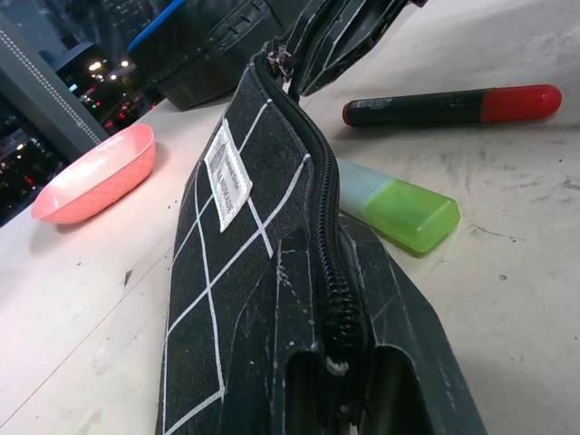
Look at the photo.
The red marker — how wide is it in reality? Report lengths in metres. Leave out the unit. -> 0.018
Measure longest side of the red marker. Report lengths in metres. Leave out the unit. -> 0.121
